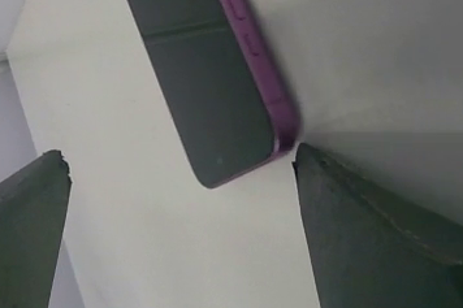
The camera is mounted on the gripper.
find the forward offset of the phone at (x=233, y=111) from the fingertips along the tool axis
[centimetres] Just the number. 2.4
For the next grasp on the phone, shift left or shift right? right
